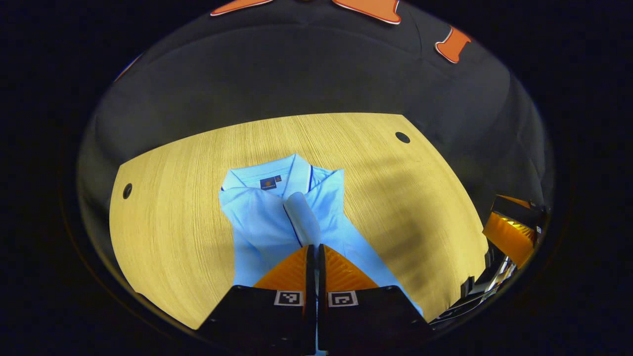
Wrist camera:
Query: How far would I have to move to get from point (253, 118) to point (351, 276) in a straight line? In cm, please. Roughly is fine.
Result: 42
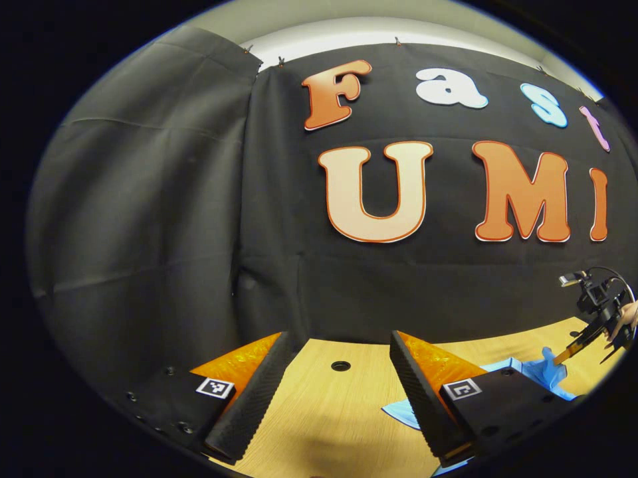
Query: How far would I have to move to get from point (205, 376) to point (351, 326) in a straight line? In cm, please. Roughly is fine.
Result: 63
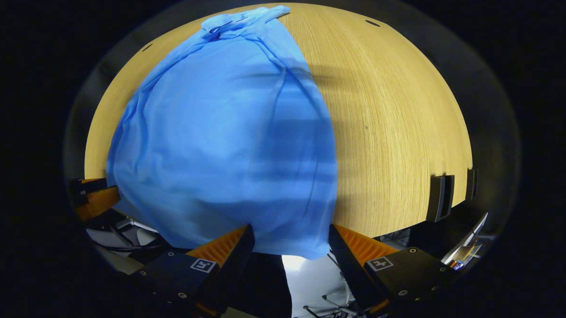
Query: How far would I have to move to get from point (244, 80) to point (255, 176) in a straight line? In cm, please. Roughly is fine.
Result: 12
